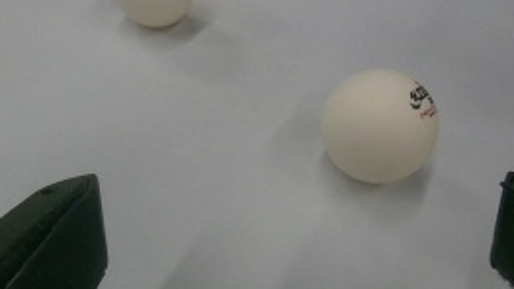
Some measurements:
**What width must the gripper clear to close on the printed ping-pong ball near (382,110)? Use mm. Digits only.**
36

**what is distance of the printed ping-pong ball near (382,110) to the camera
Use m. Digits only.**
0.132

